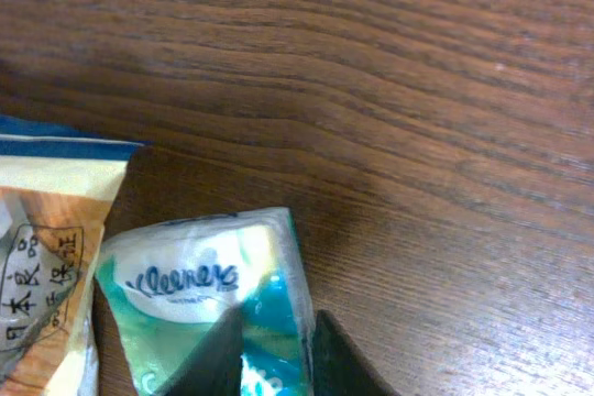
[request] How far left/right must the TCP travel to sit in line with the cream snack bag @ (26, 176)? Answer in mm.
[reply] It's 58 millimetres to the left.
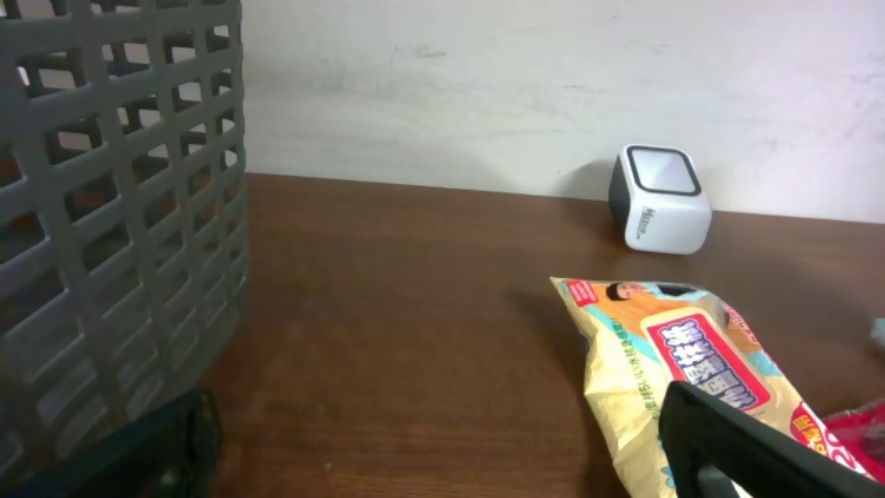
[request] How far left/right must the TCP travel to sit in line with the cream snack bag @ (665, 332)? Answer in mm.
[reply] It's 155 millimetres to the right.
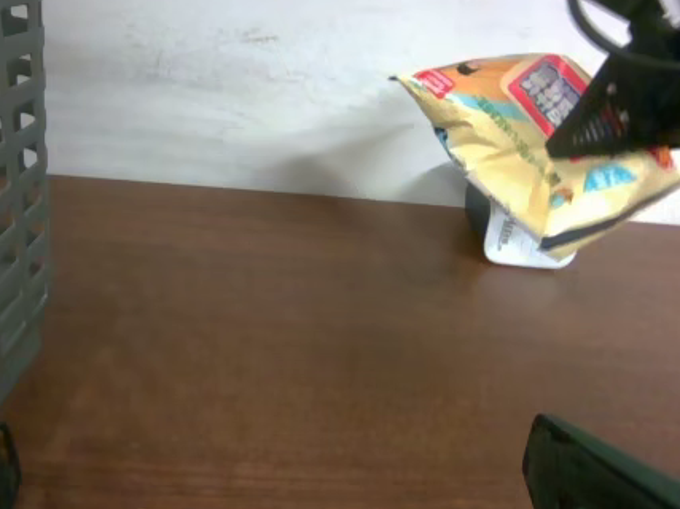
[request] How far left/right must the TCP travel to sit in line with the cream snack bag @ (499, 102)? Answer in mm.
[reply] It's 175 millimetres to the right.
